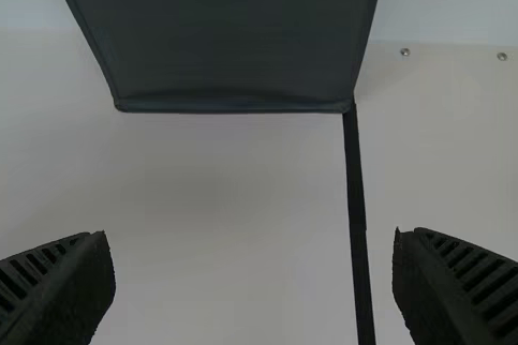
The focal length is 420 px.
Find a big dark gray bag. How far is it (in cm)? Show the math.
Pixel: (188, 33)
Endpoints: (85, 35), (367, 35)
Size in pixels = 367 - 85 = 282 px
Physical size: about 28.6 cm
Depth = focal length * physical size / size in pixels = 420 * 28.6 / 282 = 42.6 cm
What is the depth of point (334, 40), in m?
0.434
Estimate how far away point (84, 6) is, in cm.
38.6
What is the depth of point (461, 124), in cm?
54.3
